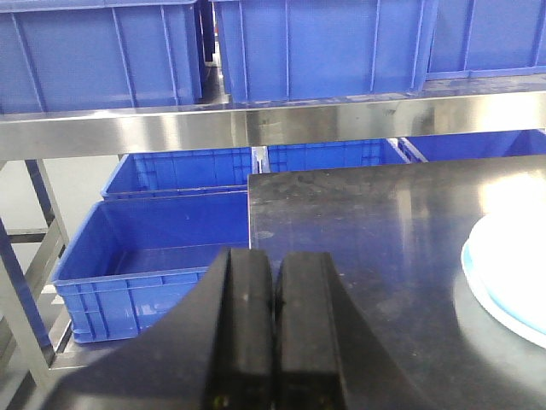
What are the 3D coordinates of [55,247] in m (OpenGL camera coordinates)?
(-0.732, -0.212, -1.502)

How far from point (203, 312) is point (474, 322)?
35.2 centimetres

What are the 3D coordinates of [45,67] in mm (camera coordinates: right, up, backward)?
(-313, 174, -612)

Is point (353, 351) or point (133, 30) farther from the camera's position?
point (133, 30)

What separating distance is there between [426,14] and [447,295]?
0.420 metres

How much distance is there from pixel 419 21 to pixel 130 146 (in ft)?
1.506

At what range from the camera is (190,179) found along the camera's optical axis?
4.938 feet

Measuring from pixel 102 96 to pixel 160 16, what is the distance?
149 millimetres

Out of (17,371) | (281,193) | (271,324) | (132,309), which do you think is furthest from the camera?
(17,371)

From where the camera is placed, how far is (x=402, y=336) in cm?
35.4

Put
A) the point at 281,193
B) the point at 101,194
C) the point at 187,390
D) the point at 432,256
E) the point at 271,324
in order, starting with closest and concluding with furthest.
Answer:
the point at 187,390 < the point at 271,324 < the point at 432,256 < the point at 281,193 < the point at 101,194

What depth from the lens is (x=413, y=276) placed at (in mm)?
419

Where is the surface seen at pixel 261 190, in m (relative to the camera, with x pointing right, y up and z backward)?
(-0.001, -0.005, -0.593)

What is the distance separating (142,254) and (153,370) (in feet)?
3.883

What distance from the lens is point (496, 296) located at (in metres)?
0.375

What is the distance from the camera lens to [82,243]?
3.210 feet

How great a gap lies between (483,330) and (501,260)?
9.2 cm

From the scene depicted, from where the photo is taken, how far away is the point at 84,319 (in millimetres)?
883

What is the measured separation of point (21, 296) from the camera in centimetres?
77.3

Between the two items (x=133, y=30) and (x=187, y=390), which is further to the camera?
(x=133, y=30)

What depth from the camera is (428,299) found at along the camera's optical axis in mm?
390

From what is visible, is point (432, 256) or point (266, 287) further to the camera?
point (432, 256)

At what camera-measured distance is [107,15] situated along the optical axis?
584 millimetres
